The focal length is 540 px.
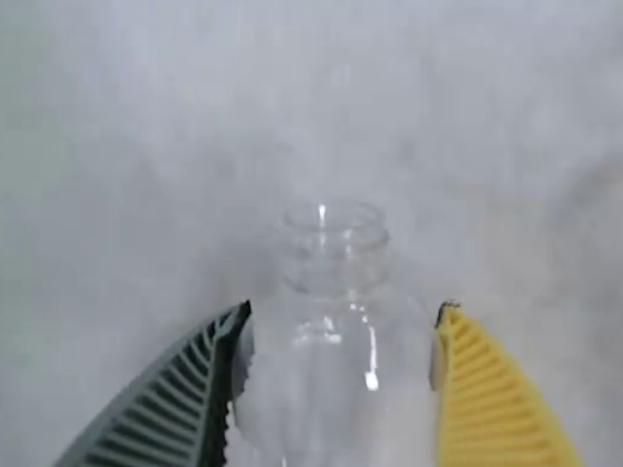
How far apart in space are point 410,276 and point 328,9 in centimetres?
6.9

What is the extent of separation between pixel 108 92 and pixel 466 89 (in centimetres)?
8.9

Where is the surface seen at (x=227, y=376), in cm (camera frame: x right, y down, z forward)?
(-1.8, 3.1, 11.9)

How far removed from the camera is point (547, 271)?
0.136 m

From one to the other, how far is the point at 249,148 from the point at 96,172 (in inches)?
1.58

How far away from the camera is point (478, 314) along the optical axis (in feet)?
0.456

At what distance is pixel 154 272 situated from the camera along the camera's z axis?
143 millimetres

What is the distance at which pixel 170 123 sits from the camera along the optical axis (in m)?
0.138

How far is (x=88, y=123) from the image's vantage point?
13.9 centimetres

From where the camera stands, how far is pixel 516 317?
0.453ft

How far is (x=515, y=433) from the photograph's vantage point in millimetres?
95

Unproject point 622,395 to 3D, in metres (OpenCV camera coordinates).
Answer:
(0.079, 0.041, 0.138)

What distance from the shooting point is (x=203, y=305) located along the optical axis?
0.144m

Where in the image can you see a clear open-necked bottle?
[334, 252]

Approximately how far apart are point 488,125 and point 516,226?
26 mm
